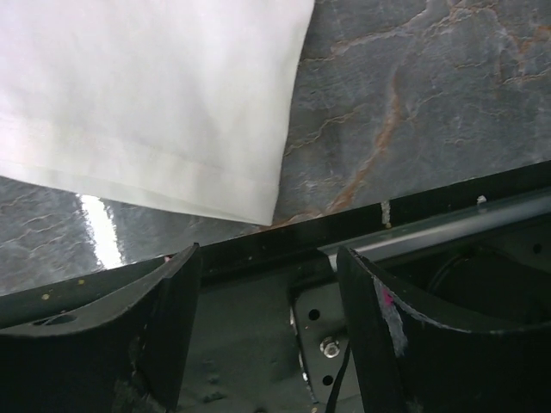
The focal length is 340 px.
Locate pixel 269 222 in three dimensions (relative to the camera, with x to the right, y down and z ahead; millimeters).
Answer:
(-2, 8, 174)

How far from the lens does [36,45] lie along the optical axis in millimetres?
146

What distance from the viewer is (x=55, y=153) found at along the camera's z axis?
0.15 metres

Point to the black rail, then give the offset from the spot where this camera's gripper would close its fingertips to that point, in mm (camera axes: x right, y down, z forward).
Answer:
(430, 232), offset (93, -6, 45)

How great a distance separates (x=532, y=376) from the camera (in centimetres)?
4.4

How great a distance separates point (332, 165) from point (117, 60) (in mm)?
116

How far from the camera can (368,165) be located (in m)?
0.18

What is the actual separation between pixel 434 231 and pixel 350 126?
7.9 cm

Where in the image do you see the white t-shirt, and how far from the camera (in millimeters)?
(155, 112), 159 millimeters

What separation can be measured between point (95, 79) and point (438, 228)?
196mm

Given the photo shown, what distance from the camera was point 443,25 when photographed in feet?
0.59

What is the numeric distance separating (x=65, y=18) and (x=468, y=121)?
0.692ft

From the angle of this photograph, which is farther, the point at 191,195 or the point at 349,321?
the point at 191,195

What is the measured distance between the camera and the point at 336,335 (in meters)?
0.18

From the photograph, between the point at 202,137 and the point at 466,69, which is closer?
the point at 202,137

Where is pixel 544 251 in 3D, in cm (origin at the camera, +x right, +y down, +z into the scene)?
(16.4, 2.7, 20.2)

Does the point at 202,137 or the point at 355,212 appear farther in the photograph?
the point at 355,212

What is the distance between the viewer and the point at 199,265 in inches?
5.74

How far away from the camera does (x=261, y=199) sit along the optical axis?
0.568 feet
